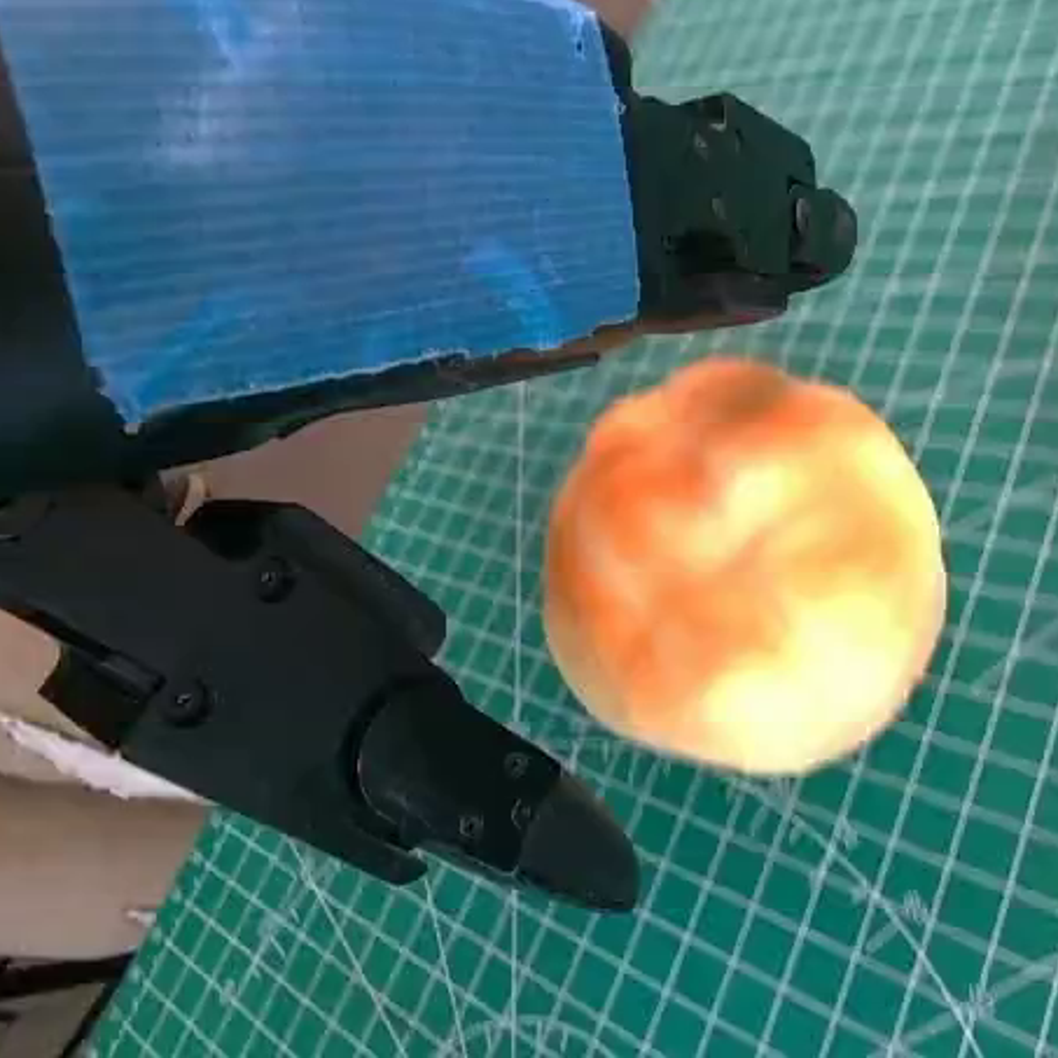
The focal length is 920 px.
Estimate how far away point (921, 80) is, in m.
0.239
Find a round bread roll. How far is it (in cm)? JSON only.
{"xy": [746, 568], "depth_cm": 14.1}
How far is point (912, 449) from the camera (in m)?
0.189
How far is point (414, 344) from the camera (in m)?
0.064
